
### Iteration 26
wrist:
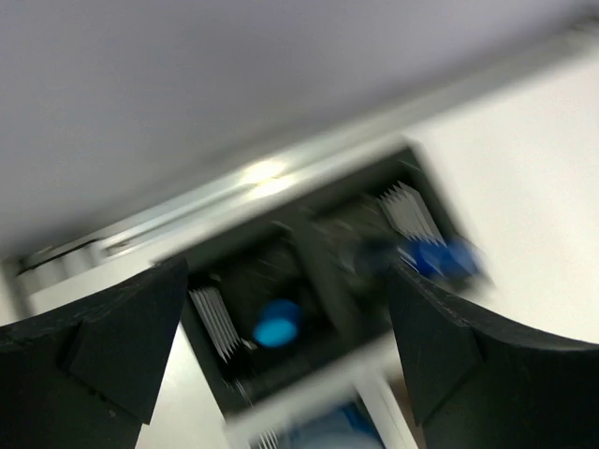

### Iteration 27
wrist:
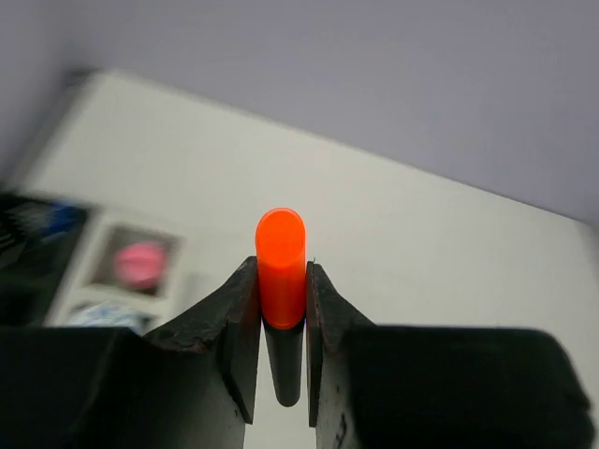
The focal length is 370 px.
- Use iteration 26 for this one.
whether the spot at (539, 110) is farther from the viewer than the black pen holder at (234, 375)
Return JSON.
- {"estimate": true}
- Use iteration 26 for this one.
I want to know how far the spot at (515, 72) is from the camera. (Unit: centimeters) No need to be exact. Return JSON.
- {"estimate_cm": 41}
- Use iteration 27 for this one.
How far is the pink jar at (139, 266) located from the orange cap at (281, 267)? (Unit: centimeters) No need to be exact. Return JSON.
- {"estimate_cm": 29}
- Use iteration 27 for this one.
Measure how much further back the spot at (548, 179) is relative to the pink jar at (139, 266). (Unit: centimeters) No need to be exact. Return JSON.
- {"estimate_cm": 40}
